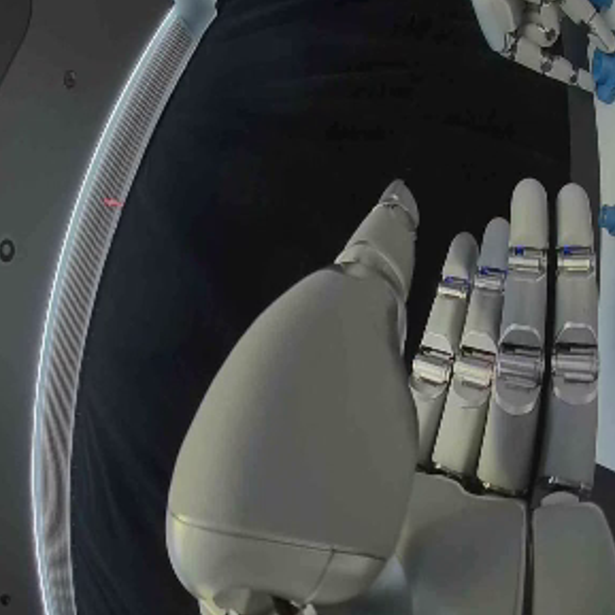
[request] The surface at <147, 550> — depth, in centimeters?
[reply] 67.2 cm
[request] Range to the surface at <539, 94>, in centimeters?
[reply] 46.0 cm
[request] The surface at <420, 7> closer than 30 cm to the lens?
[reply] No
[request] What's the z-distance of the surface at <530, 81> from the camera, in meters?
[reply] 0.468 m
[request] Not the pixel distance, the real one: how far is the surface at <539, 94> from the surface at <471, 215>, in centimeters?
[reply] 34.8 cm
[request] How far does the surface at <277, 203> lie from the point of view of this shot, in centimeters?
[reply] 66.5 cm
